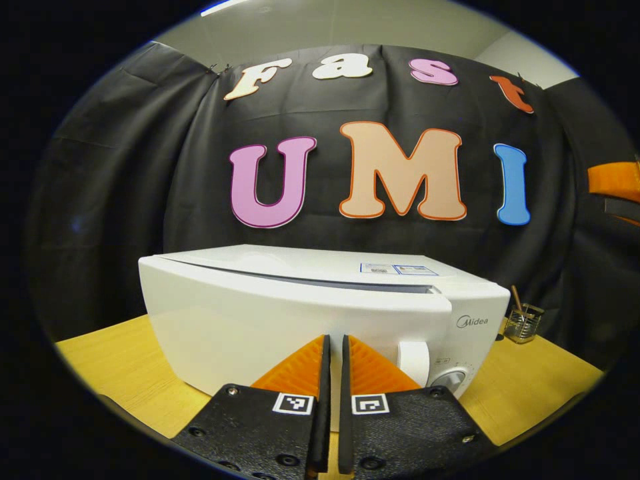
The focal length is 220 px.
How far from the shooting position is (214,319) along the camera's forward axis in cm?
16.0

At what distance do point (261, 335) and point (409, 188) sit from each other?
49.6 cm

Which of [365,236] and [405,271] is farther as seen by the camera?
[365,236]

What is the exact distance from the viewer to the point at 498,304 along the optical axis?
5.04 inches

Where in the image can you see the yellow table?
(113, 373)

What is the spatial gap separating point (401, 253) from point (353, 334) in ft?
1.382

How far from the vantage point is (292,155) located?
556 mm

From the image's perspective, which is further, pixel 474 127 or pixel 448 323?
pixel 474 127

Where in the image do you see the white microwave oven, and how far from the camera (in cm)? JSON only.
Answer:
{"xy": [286, 307], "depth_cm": 14.4}

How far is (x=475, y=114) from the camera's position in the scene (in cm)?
44.4

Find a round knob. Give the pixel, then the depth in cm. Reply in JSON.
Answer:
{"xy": [451, 380], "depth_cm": 13.1}

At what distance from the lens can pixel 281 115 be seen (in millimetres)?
584

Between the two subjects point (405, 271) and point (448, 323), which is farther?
point (405, 271)

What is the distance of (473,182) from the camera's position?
0.463 meters

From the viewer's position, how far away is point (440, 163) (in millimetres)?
472

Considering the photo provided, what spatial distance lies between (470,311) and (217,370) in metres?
0.252

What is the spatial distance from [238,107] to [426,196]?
784 millimetres

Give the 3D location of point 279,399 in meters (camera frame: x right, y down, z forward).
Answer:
(-0.019, 0.072, 0.062)

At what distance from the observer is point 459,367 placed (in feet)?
0.452

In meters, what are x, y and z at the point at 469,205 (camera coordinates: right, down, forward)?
(0.402, -0.112, 0.471)
